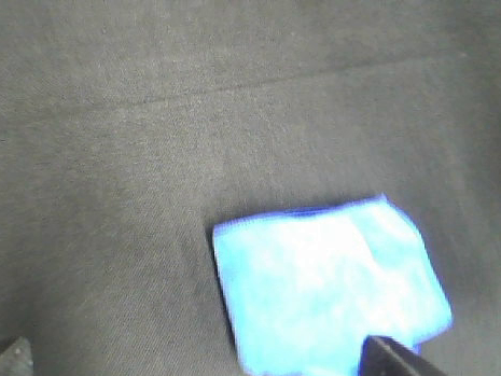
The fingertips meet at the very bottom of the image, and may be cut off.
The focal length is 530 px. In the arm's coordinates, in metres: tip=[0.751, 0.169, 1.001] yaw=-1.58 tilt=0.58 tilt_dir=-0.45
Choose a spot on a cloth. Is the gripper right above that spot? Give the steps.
Cloth: pixel (318, 280)
Spot straight below the gripper: (82, 336)
Gap right in the picture ≈ 0.158 m
Gap up in the picture ≈ 0.041 m
Picture right, in the arm's axes = (cos(yaw), sin(yaw)) = (cos(-1.58), sin(-1.58)) = (-0.009, -1.000)
Picture up, in the arm's axes = (-sin(yaw), cos(yaw)) = (1.000, -0.009)
Move = gap right × picture right + gap up × picture up = 0.158 × (-0.009, -1.000) + 0.041 × (1.000, -0.009) = (0.040, -0.158) m
Target = tip + move = (0.751, 0.169) + (0.040, -0.158) = (0.791, 0.011) m
Length of the move = √(0.040² + (-0.158)²) = 0.163 m
Lined up (within 0.02 m)? 0.163 ≥ 0.02, so no
